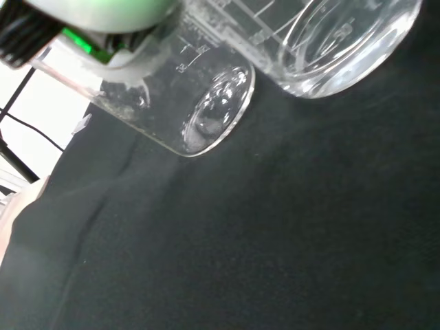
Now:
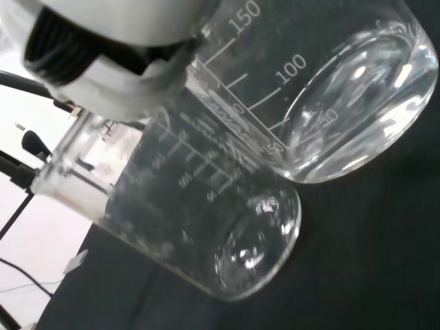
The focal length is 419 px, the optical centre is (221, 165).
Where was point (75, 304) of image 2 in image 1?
[80, 159]
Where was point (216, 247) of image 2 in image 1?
[180, 112]
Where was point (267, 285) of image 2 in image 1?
[219, 144]
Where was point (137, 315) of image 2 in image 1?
[126, 168]
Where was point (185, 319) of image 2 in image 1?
[159, 171]
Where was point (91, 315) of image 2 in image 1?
[92, 168]
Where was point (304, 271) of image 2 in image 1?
[246, 134]
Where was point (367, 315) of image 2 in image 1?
[278, 166]
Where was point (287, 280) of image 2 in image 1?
[233, 141]
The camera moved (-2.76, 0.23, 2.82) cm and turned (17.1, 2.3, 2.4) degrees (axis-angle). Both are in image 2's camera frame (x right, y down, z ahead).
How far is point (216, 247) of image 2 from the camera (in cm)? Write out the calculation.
In image 1: (180, 112)
Lens distortion: small
Corrected for the turn = (180, 112) rotated by (-17.1, -2.3, -2.4) degrees = (163, 240)
Shift in x = 163 − 216 = -53 px
Pixels from centre = 163 − 221 = -58 px
Depth = (focal length × move right − pixels from centre × move ahead) / shift = (419 × (-2.76) − (-58) × 2.82) / (-53) = (-1156.44 − (-163.56)) / (-53) = -992.88 / (-53) = 18.7 cm
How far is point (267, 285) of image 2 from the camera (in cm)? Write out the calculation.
In image 1: (219, 144)
Lens distortion: small
Corrected for the turn = (219, 144) rotated by (-17.1, -2.3, -2.4) degrees = (204, 272)
Shift in x = 204 − 267 = -63 px
Pixels from centre = 204 − 221 = -17 px
Depth = (focal length × move right − pixels from centre × move ahead) / shift = (419 × (-2.76) − (-17) × 2.82) / (-63) = (-1156.44 − (-47.94)) / (-63) = -1108.5 / (-63) = 17.6 cm
